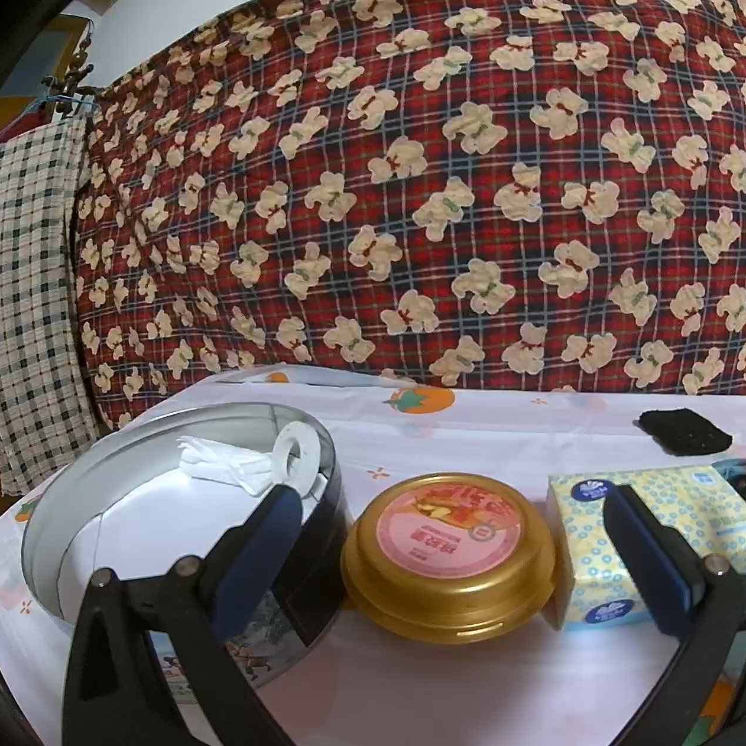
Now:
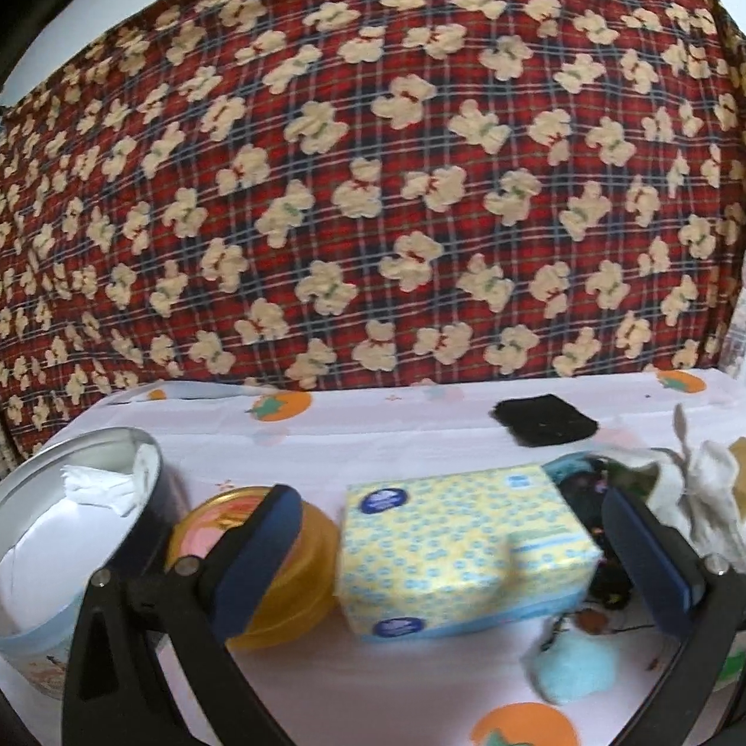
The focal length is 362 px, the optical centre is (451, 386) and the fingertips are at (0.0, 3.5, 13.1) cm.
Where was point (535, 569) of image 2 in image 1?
[734, 549]
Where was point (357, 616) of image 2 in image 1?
[581, 601]
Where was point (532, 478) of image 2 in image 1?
[711, 476]
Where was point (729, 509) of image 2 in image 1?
out of view
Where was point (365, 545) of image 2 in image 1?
[592, 530]
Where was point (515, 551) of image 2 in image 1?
[718, 534]
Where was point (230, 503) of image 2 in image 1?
[425, 488]
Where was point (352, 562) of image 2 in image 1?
[584, 545]
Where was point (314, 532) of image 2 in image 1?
[534, 520]
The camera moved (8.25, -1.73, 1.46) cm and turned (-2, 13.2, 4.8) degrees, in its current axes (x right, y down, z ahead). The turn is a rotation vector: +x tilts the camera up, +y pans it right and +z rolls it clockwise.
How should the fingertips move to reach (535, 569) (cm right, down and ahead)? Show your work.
Match in image 1: (734, 549)
Lens distortion: too large to triangulate
Depth by eye ~ 15.4 cm
Right of the camera ~ 4.0 cm
Down from the camera ~ 8.8 cm
From the fingertips = (right, down, depth) - fingertips = (4.0, 8.8, 15.4) - (0.0, 3.5, 13.1) = (4.0, 5.3, 2.3) cm
Between the fingers? no
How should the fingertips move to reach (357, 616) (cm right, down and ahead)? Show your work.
Match in image 1: (581, 601)
Lens distortion: too large to triangulate
Depth by eye ~ 14.6 cm
Right of the camera ~ -4.5 cm
Down from the camera ~ 11.2 cm
From the fingertips = (right, down, depth) - fingertips = (-4.5, 11.2, 14.6) - (0.0, 3.5, 13.1) = (-4.5, 7.7, 1.5) cm
Between the fingers? no
